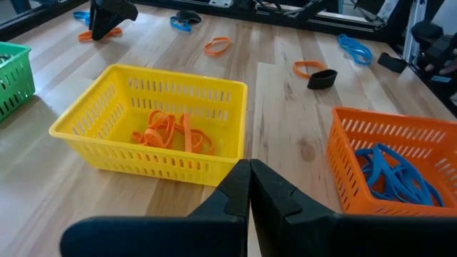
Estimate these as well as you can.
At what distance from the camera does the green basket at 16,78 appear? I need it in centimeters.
25.3 cm

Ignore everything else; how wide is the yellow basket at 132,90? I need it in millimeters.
151 mm

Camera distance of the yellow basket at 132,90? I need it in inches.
10.4 in

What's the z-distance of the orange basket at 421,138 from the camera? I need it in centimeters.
25.5 cm

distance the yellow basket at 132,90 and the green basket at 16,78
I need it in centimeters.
12.4 cm

